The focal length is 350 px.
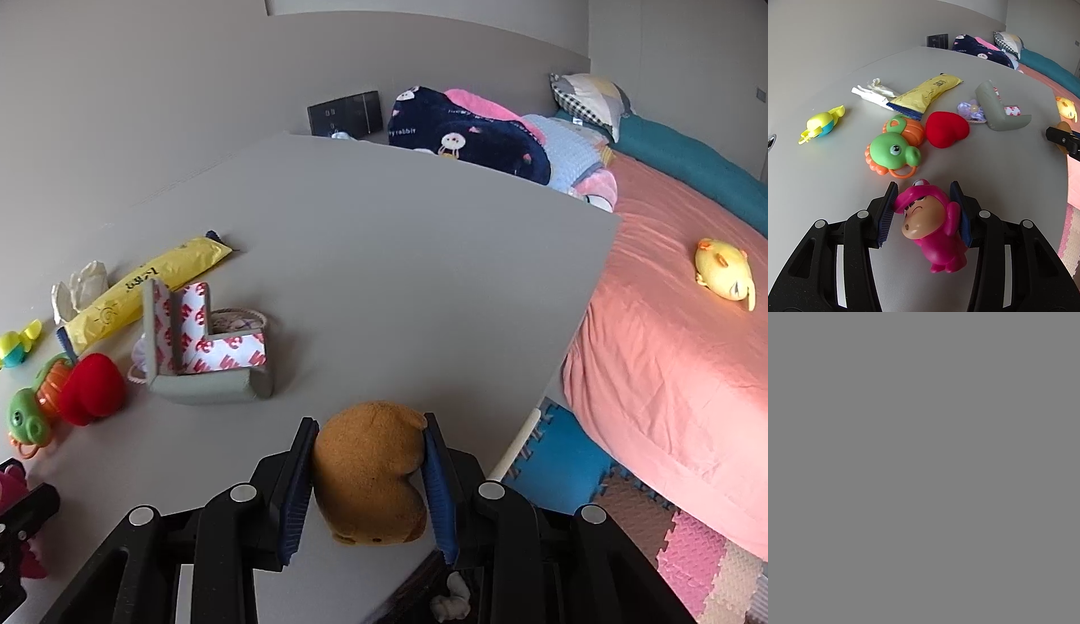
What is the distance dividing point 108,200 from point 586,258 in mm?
531

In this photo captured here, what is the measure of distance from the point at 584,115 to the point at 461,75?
3.091ft

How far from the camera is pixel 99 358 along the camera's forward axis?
14.9 cm

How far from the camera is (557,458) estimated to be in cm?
81.4

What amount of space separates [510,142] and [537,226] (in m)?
0.320

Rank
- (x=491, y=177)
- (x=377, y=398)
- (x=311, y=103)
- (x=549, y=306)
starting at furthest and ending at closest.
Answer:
(x=311, y=103)
(x=491, y=177)
(x=549, y=306)
(x=377, y=398)

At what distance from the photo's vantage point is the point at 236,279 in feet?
0.730

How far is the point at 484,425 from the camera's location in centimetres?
13.7

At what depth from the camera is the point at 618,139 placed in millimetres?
1227

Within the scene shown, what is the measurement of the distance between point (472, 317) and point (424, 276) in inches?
1.67

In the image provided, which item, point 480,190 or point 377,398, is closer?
point 377,398

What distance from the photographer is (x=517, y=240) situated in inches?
9.25

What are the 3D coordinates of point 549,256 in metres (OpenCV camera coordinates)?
(0.115, -0.040, 0.221)

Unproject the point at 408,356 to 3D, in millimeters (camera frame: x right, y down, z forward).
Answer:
(11, 21, 166)

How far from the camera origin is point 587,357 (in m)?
0.661

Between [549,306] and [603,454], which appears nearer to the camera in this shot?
[549,306]

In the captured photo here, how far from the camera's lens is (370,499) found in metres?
0.086

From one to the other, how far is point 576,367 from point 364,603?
0.750 meters

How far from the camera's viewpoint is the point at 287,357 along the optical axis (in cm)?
17.0

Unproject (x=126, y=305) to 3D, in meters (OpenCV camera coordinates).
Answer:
(-0.170, -0.008, 0.184)

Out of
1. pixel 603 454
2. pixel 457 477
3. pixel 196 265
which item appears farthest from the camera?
pixel 603 454

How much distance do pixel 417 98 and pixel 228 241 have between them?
48.5 cm

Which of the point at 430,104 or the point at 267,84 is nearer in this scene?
the point at 267,84
